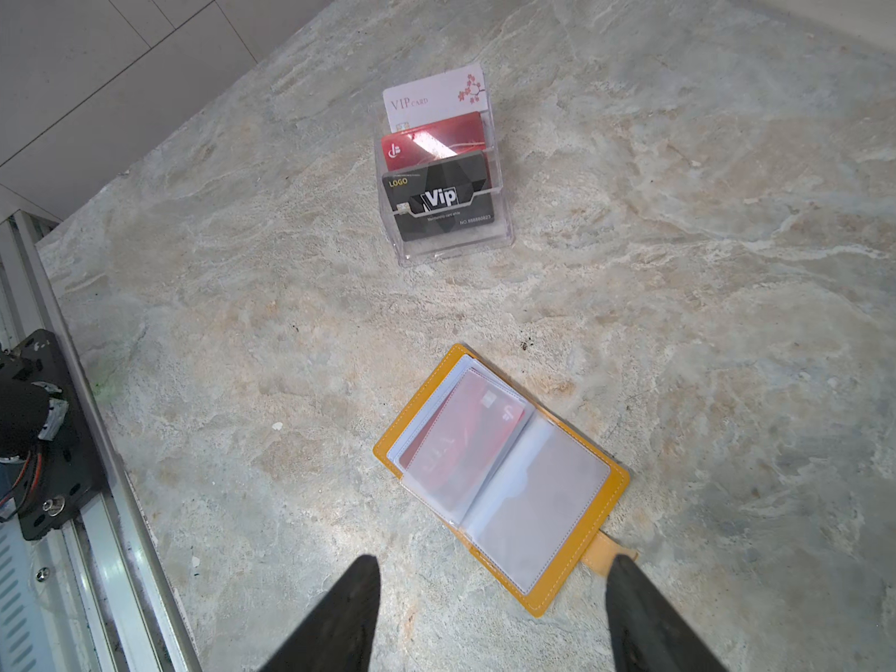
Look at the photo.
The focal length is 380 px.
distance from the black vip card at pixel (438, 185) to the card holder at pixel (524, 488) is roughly 9.3 in
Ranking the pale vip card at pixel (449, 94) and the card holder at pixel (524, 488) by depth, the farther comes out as the pale vip card.
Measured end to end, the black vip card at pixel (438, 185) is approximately 3.3 in.
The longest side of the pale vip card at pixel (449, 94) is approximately 3.3 in.
